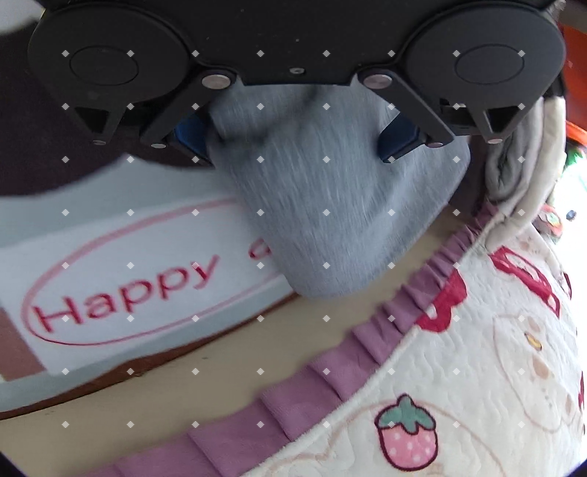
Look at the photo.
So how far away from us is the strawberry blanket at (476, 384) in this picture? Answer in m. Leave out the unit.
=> 0.23
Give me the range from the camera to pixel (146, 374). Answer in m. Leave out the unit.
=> 0.19
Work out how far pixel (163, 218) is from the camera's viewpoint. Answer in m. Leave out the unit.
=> 0.13
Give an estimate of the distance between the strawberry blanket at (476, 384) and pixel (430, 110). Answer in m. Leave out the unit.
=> 0.33
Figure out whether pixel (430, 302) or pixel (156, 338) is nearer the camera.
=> pixel (156, 338)
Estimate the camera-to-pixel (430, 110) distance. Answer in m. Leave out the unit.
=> 0.07
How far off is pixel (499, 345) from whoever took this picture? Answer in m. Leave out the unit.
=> 0.29
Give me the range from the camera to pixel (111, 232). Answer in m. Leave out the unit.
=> 0.11
